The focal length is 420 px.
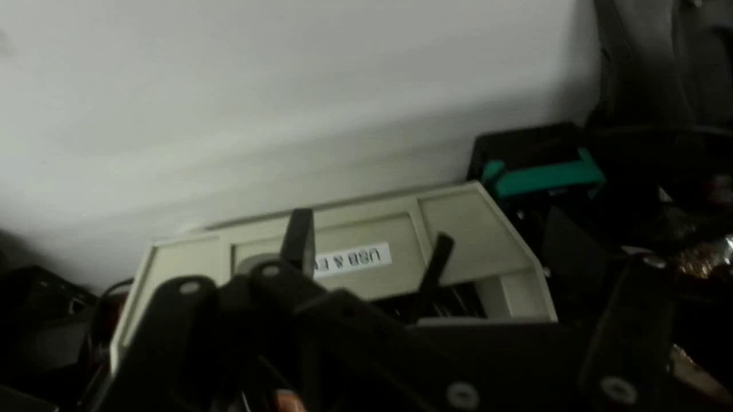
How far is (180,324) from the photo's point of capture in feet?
0.30

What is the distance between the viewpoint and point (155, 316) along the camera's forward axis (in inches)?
3.67

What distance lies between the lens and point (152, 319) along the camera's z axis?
3.62 inches

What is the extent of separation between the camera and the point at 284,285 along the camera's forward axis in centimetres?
10.5

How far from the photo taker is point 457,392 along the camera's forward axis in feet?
0.23

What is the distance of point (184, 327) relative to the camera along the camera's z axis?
0.293 ft
